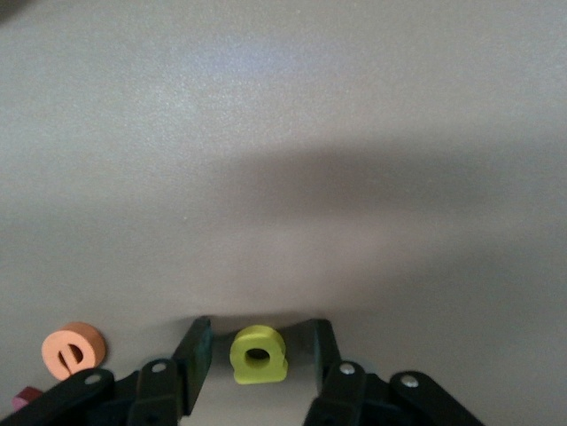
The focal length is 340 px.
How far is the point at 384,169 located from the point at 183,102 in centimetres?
8.6

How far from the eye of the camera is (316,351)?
5.45 inches

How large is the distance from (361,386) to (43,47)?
174 mm

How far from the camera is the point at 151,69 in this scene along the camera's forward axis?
0.137m

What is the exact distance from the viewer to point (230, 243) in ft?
0.488

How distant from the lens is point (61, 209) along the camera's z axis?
15.0 centimetres

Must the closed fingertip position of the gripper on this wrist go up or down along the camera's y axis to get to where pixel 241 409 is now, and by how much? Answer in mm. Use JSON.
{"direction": "down", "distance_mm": 35}

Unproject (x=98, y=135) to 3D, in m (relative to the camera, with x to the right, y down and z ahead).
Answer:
(-0.079, -0.033, 0.143)

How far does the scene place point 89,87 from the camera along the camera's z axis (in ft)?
0.458

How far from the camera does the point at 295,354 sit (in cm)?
15.7

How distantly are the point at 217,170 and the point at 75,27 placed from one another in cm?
7.9

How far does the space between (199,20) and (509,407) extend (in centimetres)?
21.5

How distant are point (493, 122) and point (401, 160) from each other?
1.48 inches

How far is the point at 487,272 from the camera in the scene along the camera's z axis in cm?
14.5

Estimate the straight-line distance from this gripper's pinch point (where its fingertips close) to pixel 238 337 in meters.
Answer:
0.019

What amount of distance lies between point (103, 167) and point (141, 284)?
0.054 meters

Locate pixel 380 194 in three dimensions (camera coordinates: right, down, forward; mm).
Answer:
(39, -8, 141)

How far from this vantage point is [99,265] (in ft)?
0.507

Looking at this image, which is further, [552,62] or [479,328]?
[479,328]

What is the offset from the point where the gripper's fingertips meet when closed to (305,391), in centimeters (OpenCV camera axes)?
(2.0, 2.4, -0.3)

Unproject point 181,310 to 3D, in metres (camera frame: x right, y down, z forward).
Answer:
(-0.048, 0.044, 0.156)

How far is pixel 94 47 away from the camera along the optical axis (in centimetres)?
13.6

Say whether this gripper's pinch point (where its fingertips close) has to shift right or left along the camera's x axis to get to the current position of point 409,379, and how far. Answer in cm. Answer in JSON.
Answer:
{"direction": "right", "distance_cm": 4.9}

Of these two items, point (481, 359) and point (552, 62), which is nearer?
point (552, 62)
